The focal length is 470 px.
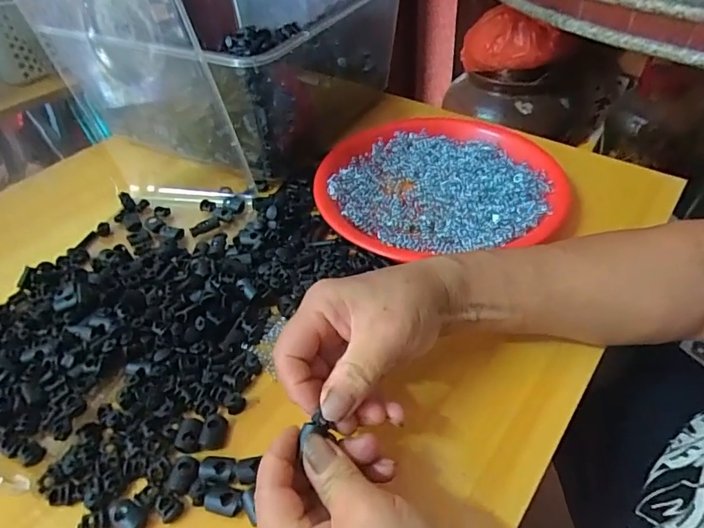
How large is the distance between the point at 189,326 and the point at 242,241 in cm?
10.4

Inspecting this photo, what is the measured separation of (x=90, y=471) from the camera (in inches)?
11.05

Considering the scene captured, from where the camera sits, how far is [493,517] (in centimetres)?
25.5

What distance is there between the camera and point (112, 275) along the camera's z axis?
379 millimetres

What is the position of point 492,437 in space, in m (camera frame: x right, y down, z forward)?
(0.087, 0.108, 0.290)

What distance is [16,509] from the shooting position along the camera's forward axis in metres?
0.269

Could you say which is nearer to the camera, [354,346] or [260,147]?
[354,346]

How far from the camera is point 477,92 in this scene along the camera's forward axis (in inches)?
42.27

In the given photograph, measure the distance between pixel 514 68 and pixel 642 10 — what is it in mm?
422

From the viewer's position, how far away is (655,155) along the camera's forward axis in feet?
3.795

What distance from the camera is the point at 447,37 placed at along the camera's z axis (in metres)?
1.203

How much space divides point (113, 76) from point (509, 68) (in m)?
0.825

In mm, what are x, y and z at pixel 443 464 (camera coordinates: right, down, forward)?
(55, 120, 277)

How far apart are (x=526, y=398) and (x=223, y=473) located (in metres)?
0.198

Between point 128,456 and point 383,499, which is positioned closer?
point 383,499

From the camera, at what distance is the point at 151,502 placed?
10.53 inches

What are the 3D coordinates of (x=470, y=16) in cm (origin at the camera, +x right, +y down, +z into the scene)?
(31.6, -65.8, 123.5)

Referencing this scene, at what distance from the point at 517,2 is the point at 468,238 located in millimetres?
597

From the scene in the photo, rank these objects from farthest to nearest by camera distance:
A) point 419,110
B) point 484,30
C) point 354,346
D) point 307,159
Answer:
point 484,30 > point 419,110 > point 307,159 > point 354,346

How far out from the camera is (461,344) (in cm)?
33.8

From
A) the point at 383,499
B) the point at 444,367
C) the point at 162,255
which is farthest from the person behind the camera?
the point at 162,255

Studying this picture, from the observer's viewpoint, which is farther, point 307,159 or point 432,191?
point 307,159

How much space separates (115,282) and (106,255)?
0.057m
